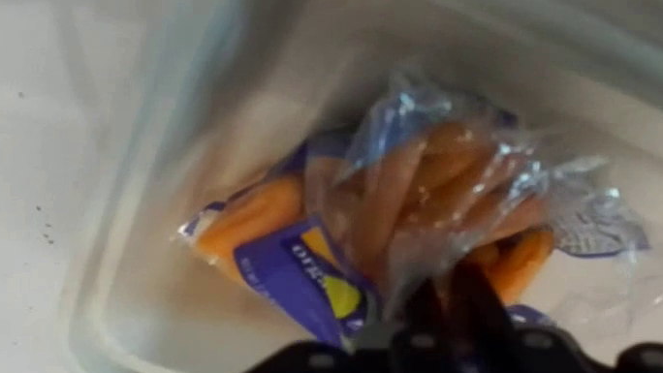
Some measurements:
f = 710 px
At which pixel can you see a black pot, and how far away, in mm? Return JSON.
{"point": null, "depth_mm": null}
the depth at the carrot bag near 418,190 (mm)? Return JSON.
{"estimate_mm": 159}
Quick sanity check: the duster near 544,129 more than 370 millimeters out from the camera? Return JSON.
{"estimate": null}
